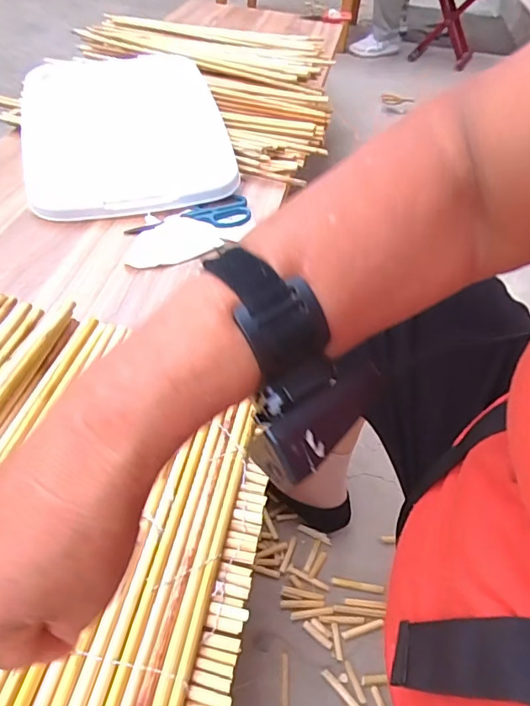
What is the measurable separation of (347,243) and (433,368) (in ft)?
0.954

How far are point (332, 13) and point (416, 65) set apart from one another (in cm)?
85.7

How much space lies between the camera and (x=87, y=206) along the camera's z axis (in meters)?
0.691

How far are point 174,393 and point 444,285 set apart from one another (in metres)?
0.150

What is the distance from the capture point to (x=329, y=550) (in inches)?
26.73

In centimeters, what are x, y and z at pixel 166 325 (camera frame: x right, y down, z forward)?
(-4.0, -1.1, 20.4)

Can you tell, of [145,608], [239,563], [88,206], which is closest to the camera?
[145,608]

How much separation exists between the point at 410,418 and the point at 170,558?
252 millimetres

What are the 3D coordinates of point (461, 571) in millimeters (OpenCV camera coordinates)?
(100, 111, 252)

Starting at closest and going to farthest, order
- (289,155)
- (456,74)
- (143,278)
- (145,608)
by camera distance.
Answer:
(145,608) → (143,278) → (289,155) → (456,74)

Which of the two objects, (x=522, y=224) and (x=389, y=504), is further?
(x=389, y=504)

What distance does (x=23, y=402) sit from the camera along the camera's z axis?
1.484 ft

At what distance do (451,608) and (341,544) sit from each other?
463mm

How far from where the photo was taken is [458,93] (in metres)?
0.222

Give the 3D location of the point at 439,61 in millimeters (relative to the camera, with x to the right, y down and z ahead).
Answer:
(794, -1325, 2258)

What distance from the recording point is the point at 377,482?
0.747m

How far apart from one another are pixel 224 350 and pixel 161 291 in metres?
0.428

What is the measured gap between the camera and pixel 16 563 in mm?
184

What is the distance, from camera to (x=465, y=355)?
460 mm

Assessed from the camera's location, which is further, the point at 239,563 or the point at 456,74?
the point at 456,74

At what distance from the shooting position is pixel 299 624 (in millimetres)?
616

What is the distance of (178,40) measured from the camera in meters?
1.250

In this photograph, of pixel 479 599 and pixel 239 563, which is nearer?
pixel 479 599
